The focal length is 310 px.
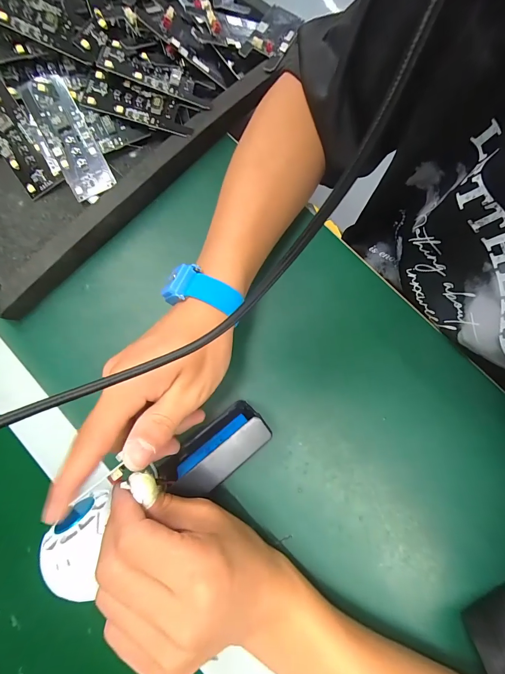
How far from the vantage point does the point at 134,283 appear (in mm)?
295

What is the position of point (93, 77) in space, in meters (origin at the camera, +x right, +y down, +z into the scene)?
(-0.148, -0.242, 0.292)

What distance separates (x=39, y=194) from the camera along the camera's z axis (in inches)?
11.67

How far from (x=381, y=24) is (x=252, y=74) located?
0.486 ft

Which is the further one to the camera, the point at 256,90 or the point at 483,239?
the point at 256,90

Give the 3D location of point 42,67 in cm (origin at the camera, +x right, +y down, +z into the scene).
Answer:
(-19.2, -24.7, 28.7)

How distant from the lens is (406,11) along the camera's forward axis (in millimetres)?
204

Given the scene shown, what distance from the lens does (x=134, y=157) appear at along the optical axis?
0.310 m

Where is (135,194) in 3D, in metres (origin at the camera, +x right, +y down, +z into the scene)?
(-0.109, -0.132, 0.289)

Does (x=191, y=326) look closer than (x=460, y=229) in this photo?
Yes

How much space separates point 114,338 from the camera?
286 millimetres

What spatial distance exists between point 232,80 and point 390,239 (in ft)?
0.808

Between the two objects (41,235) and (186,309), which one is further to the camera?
(41,235)

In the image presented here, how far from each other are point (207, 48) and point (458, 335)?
0.364 m

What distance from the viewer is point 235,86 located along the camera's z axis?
316 mm

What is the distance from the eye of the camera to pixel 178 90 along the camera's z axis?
295mm

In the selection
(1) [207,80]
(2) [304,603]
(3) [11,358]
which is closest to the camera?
(2) [304,603]

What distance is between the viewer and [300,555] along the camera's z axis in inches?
9.99

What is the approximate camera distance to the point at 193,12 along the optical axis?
0.997 ft

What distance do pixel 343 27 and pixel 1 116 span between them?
0.301 m

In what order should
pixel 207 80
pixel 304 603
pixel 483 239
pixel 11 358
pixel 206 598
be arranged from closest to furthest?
pixel 206 598, pixel 304 603, pixel 483 239, pixel 11 358, pixel 207 80

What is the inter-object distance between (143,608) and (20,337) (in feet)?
0.790

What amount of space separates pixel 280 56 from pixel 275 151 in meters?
0.165
